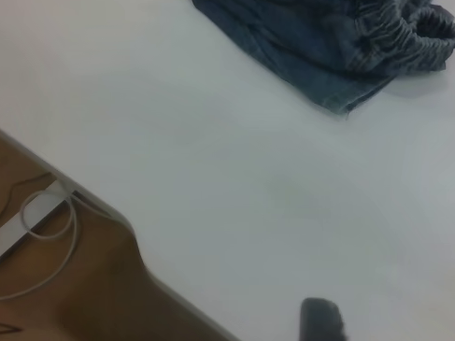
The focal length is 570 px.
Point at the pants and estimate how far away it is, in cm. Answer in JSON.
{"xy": [315, 22], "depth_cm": 54.2}
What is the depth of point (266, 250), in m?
0.451
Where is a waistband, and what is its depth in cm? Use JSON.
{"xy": [407, 22], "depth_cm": 49.1}
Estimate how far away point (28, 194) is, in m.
1.458
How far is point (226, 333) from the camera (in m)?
0.415
